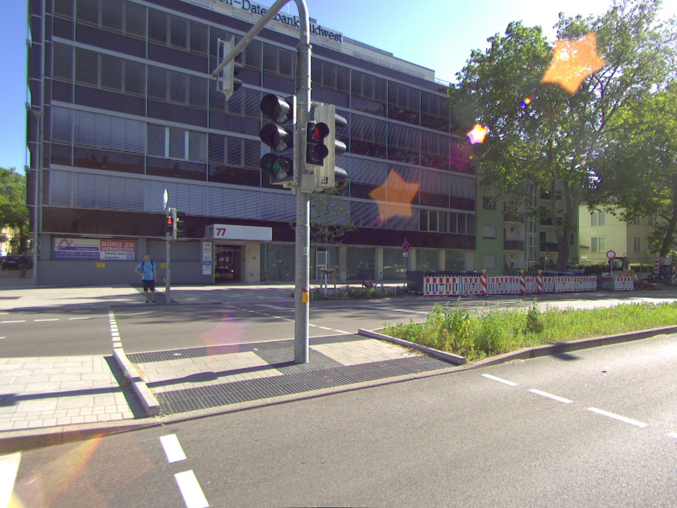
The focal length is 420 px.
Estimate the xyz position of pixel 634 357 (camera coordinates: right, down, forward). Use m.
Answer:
(4.68, 1.57, 6.68)

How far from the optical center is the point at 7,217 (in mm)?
60724

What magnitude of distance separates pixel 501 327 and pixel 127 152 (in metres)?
23.2

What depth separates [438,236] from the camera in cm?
3731

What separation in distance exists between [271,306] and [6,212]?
189 ft

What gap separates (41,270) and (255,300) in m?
13.5

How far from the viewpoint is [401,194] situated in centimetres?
3499

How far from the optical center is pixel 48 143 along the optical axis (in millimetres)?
21804

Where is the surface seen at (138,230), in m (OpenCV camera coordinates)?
(-11.68, -1.32, 24.14)

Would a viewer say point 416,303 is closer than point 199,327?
No

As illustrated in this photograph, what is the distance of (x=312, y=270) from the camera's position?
31983 mm

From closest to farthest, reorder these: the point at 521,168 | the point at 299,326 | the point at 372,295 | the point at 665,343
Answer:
1. the point at 299,326
2. the point at 665,343
3. the point at 372,295
4. the point at 521,168

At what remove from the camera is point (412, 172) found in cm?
3538

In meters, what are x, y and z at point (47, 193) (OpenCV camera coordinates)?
(-15.34, -3.08, 21.64)

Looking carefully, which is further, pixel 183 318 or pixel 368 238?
pixel 368 238

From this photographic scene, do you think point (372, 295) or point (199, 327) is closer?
point (199, 327)

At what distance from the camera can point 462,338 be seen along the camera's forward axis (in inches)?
286

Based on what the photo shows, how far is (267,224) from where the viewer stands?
1121 inches

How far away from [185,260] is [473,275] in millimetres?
17221

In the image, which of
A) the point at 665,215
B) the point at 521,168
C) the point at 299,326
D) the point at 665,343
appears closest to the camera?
the point at 299,326

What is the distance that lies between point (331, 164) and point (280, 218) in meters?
23.3

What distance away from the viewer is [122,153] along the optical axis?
2369 cm

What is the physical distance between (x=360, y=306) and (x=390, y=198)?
2134 centimetres
